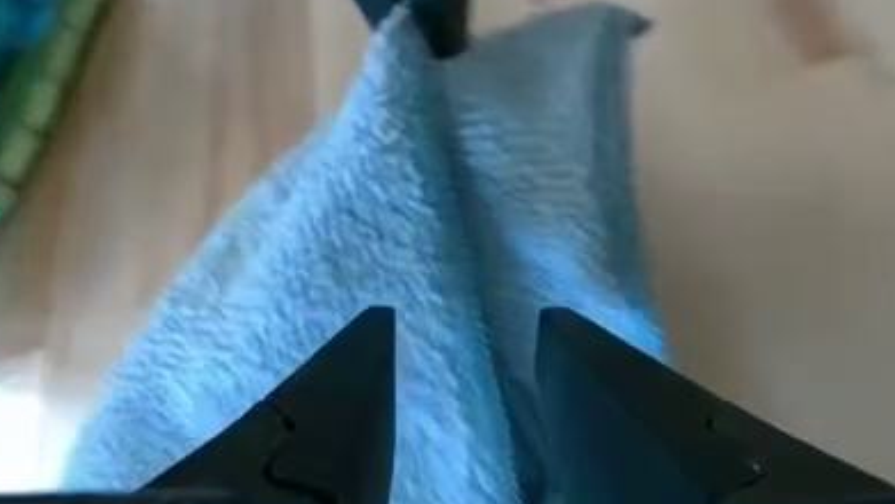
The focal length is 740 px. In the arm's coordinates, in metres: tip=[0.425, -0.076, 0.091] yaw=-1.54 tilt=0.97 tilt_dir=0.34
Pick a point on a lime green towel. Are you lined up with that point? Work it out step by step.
Lime green towel: pixel (19, 152)
Spot straight below the gripper: (496, 362)
Error right in the picture ~ -0.253 m
Error up in the picture ~ 0.171 m
Picture right, in the arm's axes = (cos(yaw), sin(yaw)) = (cos(-1.54), sin(-1.54)) = (0.031, -1.000)
Picture up, in the arm's axes = (-sin(yaw), cos(yaw)) = (1.000, 0.031)
Move = error right * picture right + error up * picture up = -0.253 * (0.031, -1.000) + 0.171 * (1.000, 0.031) = (0.163, 0.258) m
New position = tip + move = (0.425, -0.076) + (0.163, 0.258) = (0.588, 0.182) m
Distance to move = sqrt(0.163**2 + 0.258**2) = 0.305 m
Lined up (within 0.02 m)? 0.305 >= 0.02, so no
